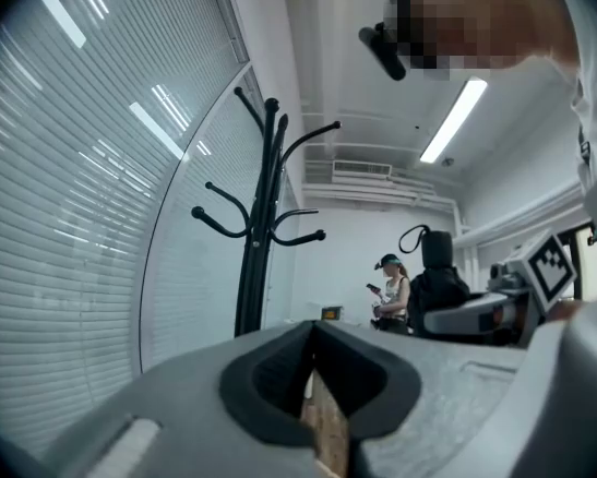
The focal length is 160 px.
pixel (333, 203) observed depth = 3.0 metres.
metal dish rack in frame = False.
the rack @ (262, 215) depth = 0.3 metres.
